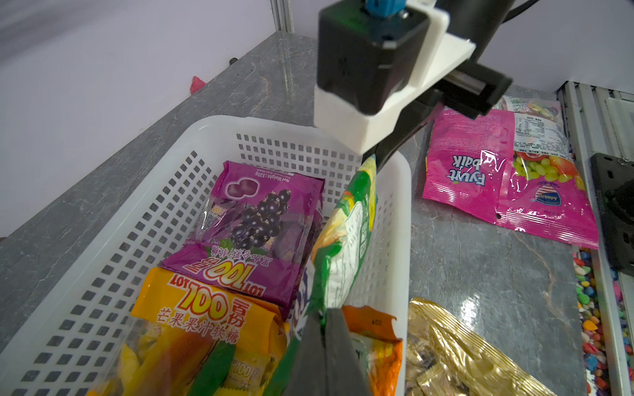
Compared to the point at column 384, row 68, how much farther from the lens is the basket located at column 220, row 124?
The basket located at column 220, row 124 is farther by 203 millimeters.
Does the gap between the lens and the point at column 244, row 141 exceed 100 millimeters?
Yes
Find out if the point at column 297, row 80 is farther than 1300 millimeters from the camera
No
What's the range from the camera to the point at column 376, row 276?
About 180 millimeters from the camera.
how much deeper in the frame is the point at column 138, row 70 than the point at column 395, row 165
Roughly 177 millimeters.
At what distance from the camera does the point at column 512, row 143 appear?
It's roughly 336 millimeters from the lens.
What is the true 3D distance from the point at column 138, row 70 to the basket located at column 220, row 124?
Roughly 276 millimeters in a straight line.
